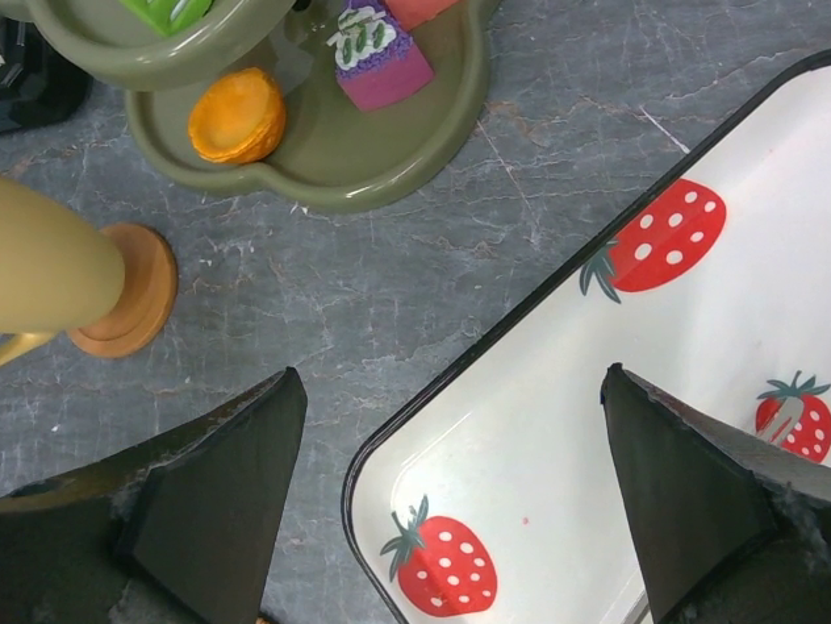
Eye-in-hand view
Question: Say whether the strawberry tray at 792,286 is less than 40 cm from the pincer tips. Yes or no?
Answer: Yes

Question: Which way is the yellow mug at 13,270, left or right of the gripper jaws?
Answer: Left

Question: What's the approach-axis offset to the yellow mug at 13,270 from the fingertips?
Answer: 10.3 cm

